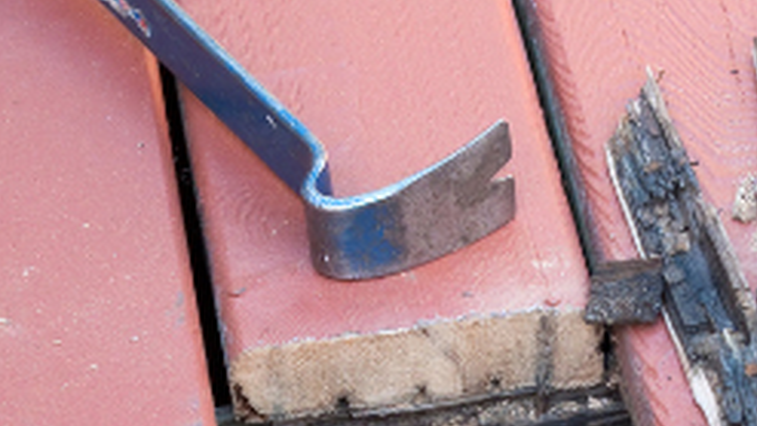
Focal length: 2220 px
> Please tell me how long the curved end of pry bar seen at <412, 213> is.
around 0.078 metres
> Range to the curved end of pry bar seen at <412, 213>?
Around 0.816 metres.
